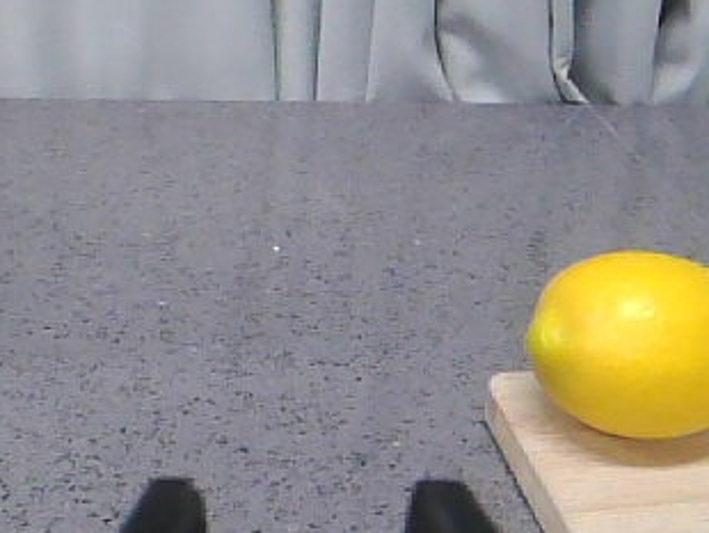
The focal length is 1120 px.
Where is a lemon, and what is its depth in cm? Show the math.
Location: (643, 341)
Edges: (622, 436), (673, 258)
Size in pixels = √((673 - 622)² + (436 - 258)²) = 185 px
Real size ≈ 6.2 cm
Distance = focal length × real size / size in pixels = 1120 × 6.2 / 185 = 37.5 cm
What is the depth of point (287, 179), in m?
0.62
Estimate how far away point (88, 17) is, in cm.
70.3
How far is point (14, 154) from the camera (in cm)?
63.6
